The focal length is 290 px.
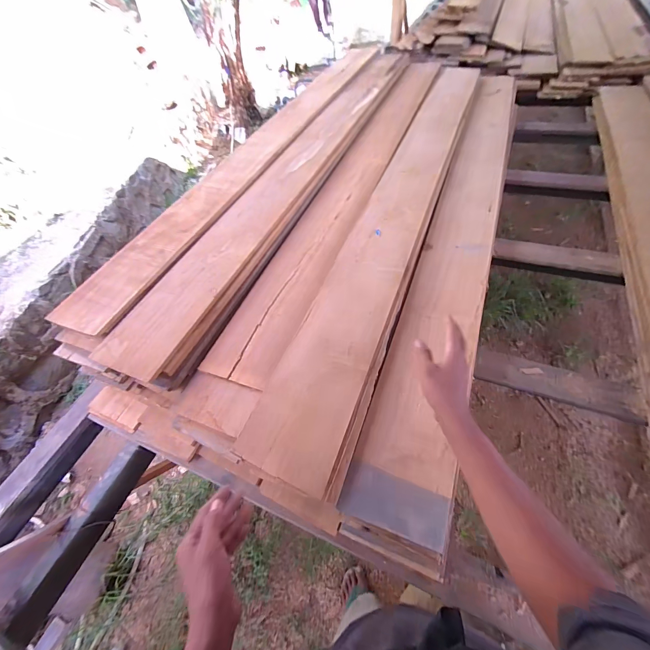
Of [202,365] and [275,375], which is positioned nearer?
[275,375]

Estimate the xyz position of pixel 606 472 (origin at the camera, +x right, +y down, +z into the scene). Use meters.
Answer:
(1.262, 0.662, 1.314)

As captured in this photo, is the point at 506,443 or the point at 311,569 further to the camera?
the point at 506,443

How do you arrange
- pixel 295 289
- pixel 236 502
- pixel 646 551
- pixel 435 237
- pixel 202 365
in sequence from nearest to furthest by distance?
pixel 236 502, pixel 202 365, pixel 295 289, pixel 435 237, pixel 646 551

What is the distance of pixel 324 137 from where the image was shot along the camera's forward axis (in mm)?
1236

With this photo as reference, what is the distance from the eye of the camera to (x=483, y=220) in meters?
0.957

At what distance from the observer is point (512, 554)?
345 millimetres

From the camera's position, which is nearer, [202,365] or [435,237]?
[202,365]

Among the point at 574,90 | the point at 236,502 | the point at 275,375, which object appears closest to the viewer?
the point at 236,502

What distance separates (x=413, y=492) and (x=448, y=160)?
123.4 cm

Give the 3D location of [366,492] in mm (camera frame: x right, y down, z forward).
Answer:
(79, 315, 552)

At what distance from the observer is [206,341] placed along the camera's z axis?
0.740 meters

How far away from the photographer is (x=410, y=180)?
1053 millimetres

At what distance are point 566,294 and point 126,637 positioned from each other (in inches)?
110.15

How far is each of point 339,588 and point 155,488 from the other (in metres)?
0.988

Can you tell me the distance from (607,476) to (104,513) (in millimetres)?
1955

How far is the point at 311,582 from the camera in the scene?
1.203 m

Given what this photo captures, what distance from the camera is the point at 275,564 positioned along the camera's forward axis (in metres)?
1.232

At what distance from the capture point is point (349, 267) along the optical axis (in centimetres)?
81.4

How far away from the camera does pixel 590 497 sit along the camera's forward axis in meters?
1.258

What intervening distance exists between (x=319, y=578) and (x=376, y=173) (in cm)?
163.0

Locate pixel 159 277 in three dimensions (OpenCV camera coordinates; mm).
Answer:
(-459, -132, 817)

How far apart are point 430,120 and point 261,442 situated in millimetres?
1518
